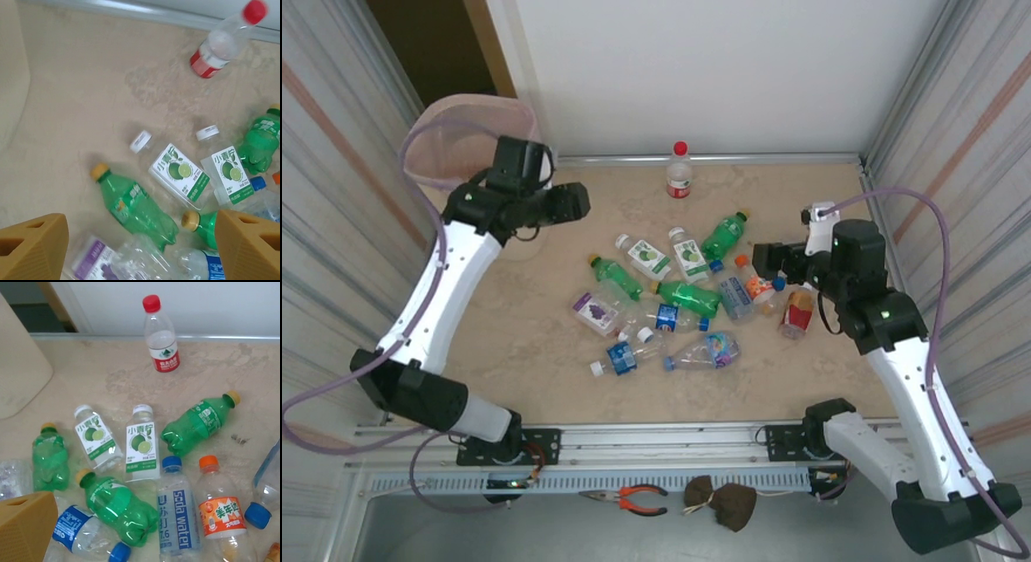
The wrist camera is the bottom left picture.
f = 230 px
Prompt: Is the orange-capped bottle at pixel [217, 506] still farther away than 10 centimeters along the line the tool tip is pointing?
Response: yes

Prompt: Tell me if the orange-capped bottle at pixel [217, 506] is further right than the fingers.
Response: yes

